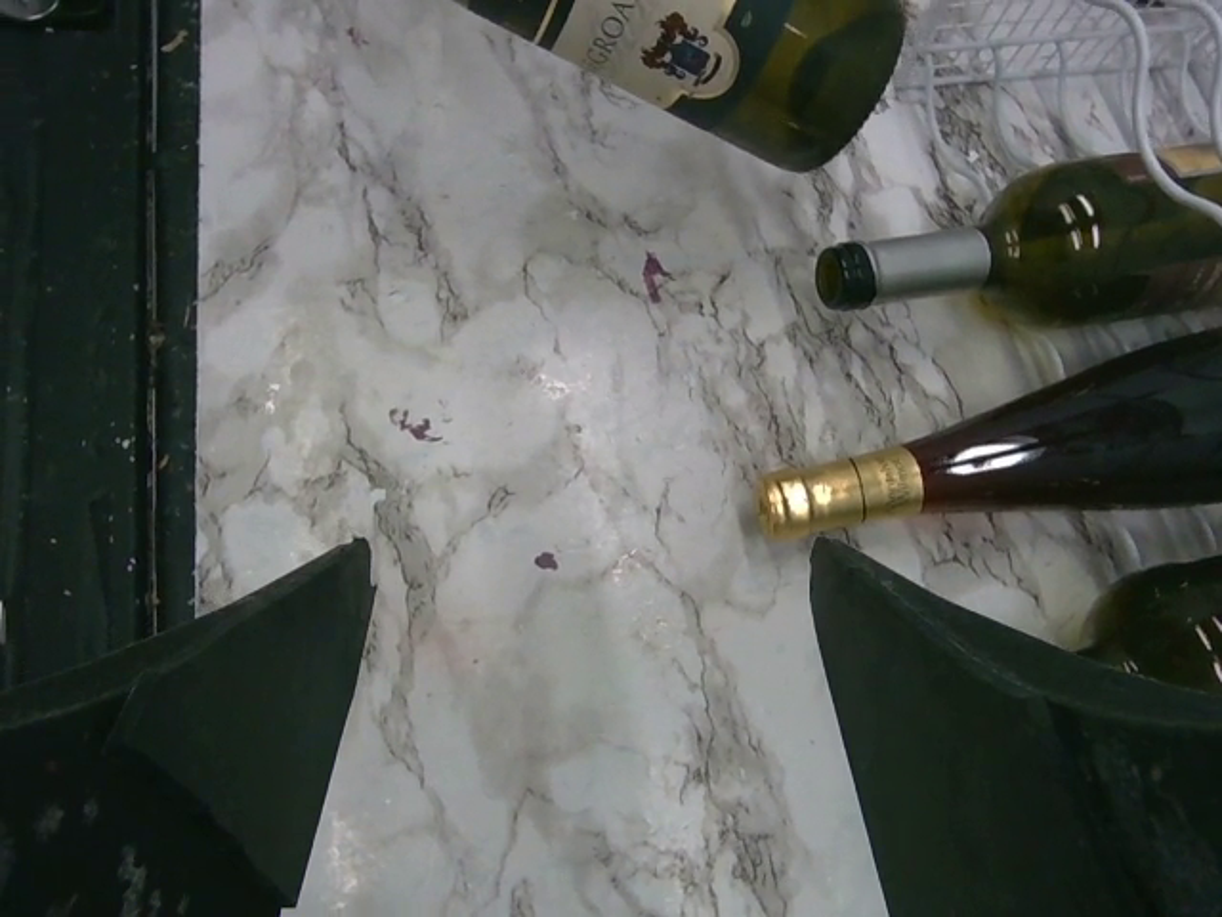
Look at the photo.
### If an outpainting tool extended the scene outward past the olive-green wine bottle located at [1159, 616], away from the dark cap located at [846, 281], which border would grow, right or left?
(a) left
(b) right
b

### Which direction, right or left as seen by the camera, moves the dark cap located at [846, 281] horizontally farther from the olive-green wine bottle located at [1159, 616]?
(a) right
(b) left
b

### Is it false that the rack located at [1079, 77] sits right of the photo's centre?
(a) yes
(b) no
b

